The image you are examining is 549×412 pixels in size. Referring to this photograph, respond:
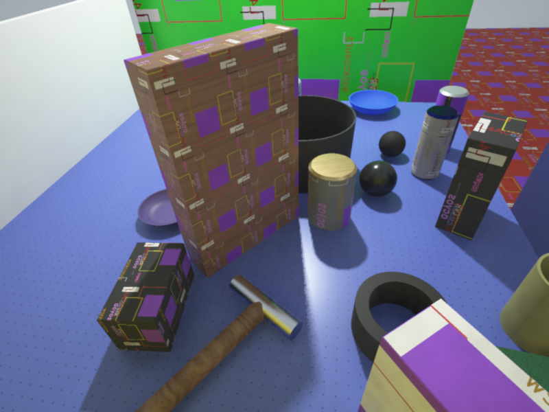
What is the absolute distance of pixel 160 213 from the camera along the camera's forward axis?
595mm

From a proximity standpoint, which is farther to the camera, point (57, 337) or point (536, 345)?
point (57, 337)

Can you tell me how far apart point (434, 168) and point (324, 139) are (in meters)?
0.231

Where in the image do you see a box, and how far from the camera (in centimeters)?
(149,298), 37.7 centimeters

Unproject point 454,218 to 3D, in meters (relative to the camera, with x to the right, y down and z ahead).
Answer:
(0.283, 0.020, 0.509)

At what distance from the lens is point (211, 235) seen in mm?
445

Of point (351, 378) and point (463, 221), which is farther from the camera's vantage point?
point (463, 221)

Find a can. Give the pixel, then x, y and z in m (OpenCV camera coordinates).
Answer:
(331,191), at (0.085, -0.022, 0.487)

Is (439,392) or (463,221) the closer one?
(439,392)

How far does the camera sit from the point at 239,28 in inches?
37.18

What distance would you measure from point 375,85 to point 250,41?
29.14 inches

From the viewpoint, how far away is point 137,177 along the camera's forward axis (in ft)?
2.288

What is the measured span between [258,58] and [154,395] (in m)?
0.381

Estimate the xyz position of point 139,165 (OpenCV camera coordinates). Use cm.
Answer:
(-30.5, -9.1, 73.3)

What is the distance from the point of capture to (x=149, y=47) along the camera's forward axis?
3.360 ft

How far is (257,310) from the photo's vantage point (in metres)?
0.409

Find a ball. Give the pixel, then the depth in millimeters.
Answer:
[378, 178], 562 millimeters

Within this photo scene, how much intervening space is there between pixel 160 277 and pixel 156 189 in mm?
307

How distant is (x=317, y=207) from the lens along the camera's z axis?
0.519 m

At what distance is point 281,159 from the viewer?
472 millimetres
